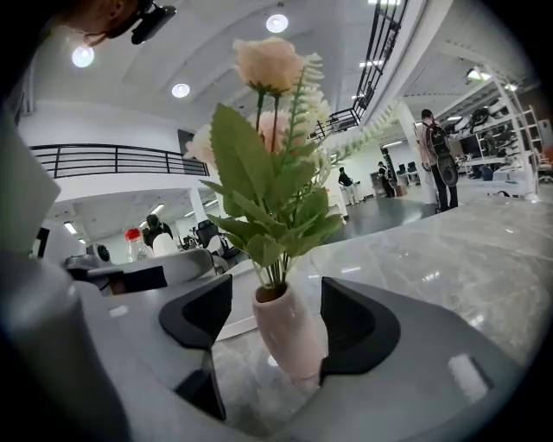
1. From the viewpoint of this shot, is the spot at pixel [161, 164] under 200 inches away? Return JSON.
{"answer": true}
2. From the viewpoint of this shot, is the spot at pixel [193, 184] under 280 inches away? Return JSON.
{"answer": true}
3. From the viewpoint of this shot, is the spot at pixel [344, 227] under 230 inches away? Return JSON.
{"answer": true}
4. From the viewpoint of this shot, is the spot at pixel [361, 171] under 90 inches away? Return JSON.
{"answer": false}
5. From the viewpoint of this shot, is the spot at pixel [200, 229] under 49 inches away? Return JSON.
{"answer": false}
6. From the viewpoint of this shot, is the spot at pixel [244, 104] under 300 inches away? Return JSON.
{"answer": true}
